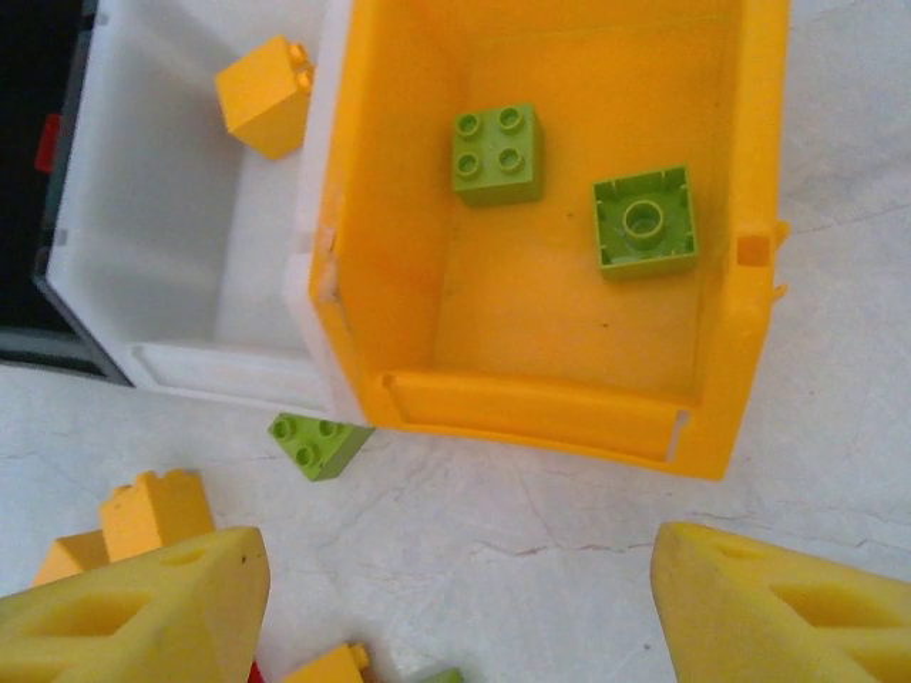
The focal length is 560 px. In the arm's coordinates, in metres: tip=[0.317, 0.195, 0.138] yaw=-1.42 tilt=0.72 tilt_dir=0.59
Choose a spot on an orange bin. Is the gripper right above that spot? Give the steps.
Orange bin: pixel (534, 407)
Where the gripper would land: (574, 491)
Offset right in the image ≈ -0.004 m
Offset up in the image ≈ 0.029 m
Image right, in the arm's axes = (cos(yaw), sin(yaw)) = (cos(-1.42), sin(-1.42)) = (0.150, -0.989)
Image up, in the arm's axes = (-sin(yaw), cos(yaw)) = (0.989, 0.150)
Move = offset right × image right + offset up × image up = -0.004 × (0.150, -0.989) + 0.029 × (0.989, 0.150) = (0.028, 0.008) m
New position = tip + move = (0.317, 0.195) + (0.028, 0.008) = (0.345, 0.203) m
Distance to move = √(0.028² + 0.008²) = 0.029 m
Lined up (within 0.02 m)? 0.029 ≥ 0.02, so no
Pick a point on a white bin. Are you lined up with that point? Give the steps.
White bin: pixel (171, 258)
Where the gripper would land: (574, 491)
Offset right in the image ≈ -0.169 m
Offset up in the image ≈ 0.102 m
Image right, in the arm's axes = (cos(yaw), sin(yaw)) = (cos(-1.42), sin(-1.42)) = (0.150, -0.989)
Image up, in the arm's axes = (-sin(yaw), cos(yaw)) = (0.989, 0.150)
Move = offset right × image right + offset up × image up = -0.169 × (0.150, -0.989) + 0.102 × (0.989, 0.150) = (0.076, 0.182) m
New position = tip + move = (0.317, 0.195) + (0.076, 0.182) = (0.393, 0.377) m
Distance to move = √(0.076² + 0.182²) = 0.197 m
Lined up (within 0.02 m)? 0.197 ≥ 0.02, so no
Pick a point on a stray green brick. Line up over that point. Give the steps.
Stray green brick: pixel (315, 440)
Where the gripper would land: (574, 491)
Offset right in the image ≈ -0.101 m
Offset up in the image ≈ 0.020 m
Image right, in the arm's axes = (cos(yaw), sin(yaw)) = (cos(-1.42), sin(-1.42)) = (0.150, -0.989)
Image up, in the arm's axes = (-sin(yaw), cos(yaw)) = (0.989, 0.150)
Move = offset right × image right + offset up × image up = -0.101 × (0.150, -0.989) + 0.020 × (0.989, 0.150) = (0.005, 0.103) m
New position = tip + move = (0.317, 0.195) + (0.005, 0.103) = (0.322, 0.298) m
Distance to move = √(0.005² + 0.103²) = 0.103 m
Lined up already (within 0.02 m)? 0.103 ≥ 0.02, so no
